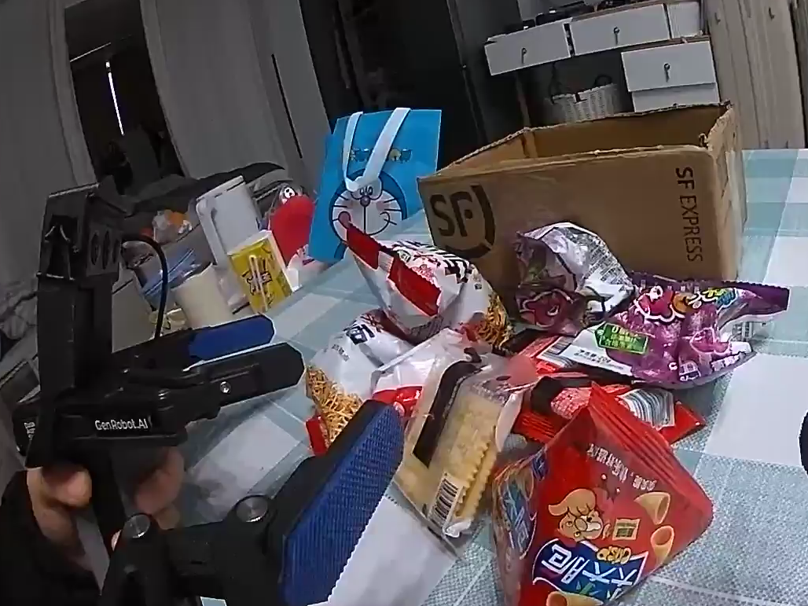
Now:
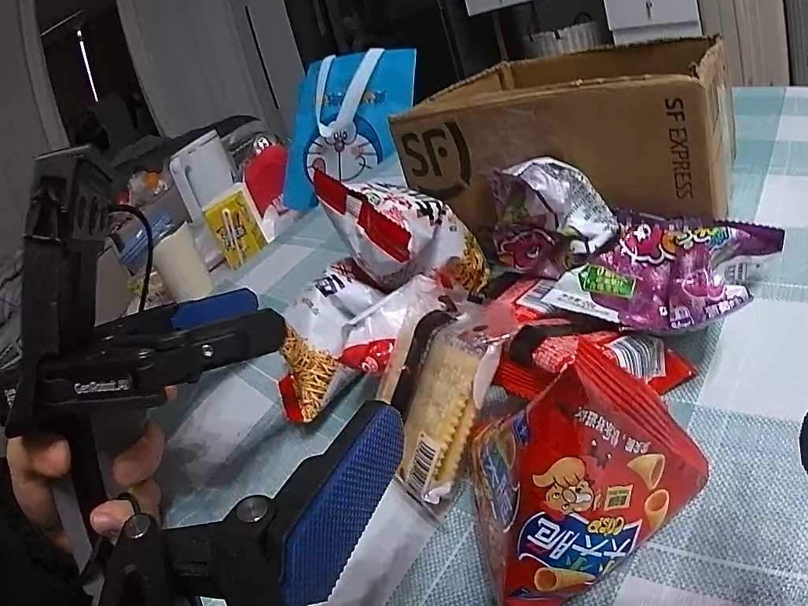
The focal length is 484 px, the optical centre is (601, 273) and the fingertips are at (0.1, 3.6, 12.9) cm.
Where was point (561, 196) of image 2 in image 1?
[580, 259]
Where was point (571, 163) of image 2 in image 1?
[589, 227]
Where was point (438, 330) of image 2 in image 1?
[463, 379]
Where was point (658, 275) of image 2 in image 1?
[669, 333]
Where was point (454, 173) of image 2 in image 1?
[479, 234]
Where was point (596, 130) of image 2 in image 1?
[613, 197]
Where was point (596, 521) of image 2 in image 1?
[605, 549]
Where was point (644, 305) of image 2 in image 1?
[655, 360]
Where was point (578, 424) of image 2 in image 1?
[590, 459]
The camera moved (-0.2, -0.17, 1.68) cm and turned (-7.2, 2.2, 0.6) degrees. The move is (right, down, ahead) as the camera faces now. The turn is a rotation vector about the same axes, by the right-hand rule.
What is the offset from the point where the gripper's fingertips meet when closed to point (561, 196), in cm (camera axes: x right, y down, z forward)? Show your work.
In image 1: (580, 259)
Lens distortion: small
With the camera's turn undone = (580, 259) rotated by (7.2, -2.2, -0.6) degrees = (560, 198)
Parallax in y = 198 − 196 = 2 px, too small to triangulate
Depth ≈ 21.9 cm
Right of the camera = (x − centre x) × depth ÷ focal length = (561 − 601) × 21.9 ÷ 484 = -1.8 cm
Down from the camera = (y − centre y) × depth ÷ focal length = (196 − 273) × 21.9 ÷ 484 = -3.5 cm
Offset = (right, down, depth) − fingertips = (-1.8, -3.5, 21.9) − (0.1, 3.6, 12.9) = (-1.9, -7.1, 9.0) cm
Between the fingers? no
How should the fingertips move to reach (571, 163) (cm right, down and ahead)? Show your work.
In image 1: (589, 227)
Lens distortion: small
With the camera's turn undone = (589, 227) rotated by (7.2, -2.2, -0.6) degrees = (569, 165)
Parallax in x = 569 − 571 = -2 px, too small to triangulate
Depth ≈ 25.8 cm
Right of the camera ≈ -1.7 cm
Down from the camera ≈ -6.0 cm
Offset = (right, down, depth) − fingertips = (-1.7, -6.0, 25.8) − (0.1, 3.6, 12.9) = (-1.8, -9.6, 12.9) cm
Between the fingers? no
